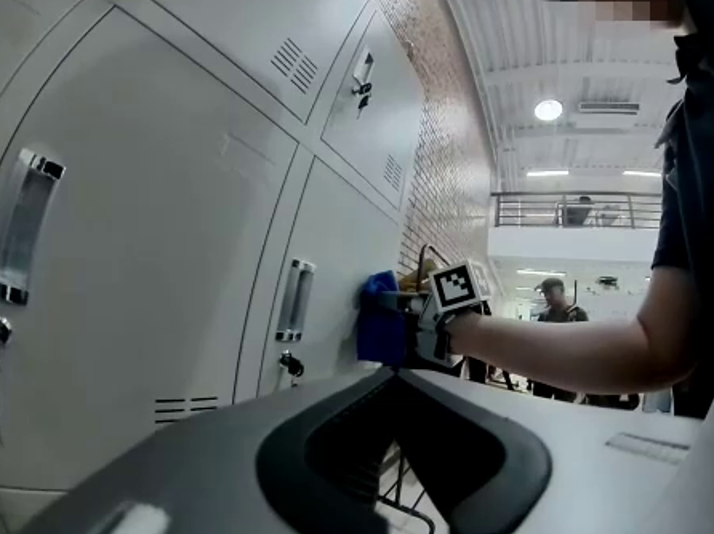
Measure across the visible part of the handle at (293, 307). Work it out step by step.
True span ≈ 10.9 cm
Edges: (287, 341), (304, 259)
Span in pixels = sqrt((304 - 287)^2 + (341 - 259)^2) = 84 px
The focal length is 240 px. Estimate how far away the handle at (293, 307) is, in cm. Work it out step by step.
Depth = focal length * true span / span in pixels = 240 * 10.9 / 84 = 31.1 cm
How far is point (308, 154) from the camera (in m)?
0.30
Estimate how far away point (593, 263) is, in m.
3.90
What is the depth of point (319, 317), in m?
0.34
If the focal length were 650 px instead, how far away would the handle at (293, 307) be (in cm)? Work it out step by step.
Depth = focal length * true span / span in pixels = 650 * 10.9 / 84 = 84.3 cm
